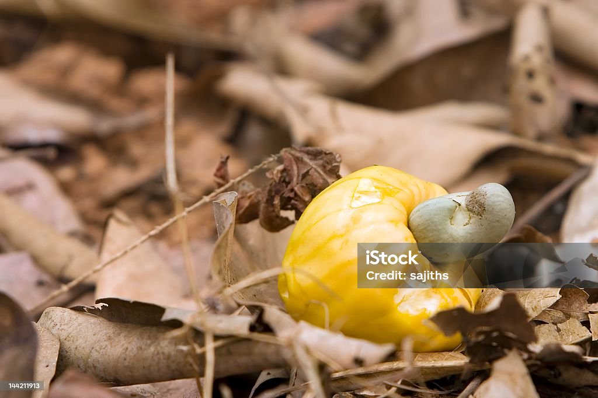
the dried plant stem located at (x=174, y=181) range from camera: 29 cm
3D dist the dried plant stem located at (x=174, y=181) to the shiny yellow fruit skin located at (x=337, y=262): 5 cm
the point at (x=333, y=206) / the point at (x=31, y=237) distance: 18 cm
